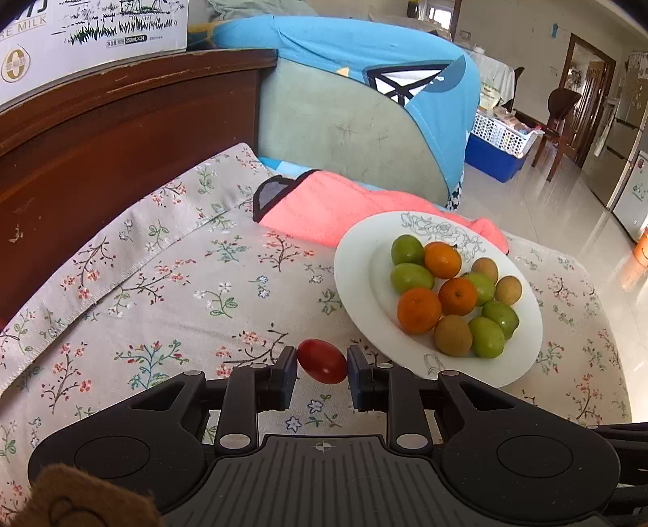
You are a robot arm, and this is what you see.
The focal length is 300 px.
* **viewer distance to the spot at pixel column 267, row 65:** 35 centimetres.
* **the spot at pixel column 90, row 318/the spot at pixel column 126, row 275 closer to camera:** The spot at pixel column 90, row 318.
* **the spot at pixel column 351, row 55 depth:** 32 centimetres.
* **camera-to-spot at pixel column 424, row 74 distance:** 31 centimetres.
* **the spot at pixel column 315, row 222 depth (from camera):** 29 centimetres.
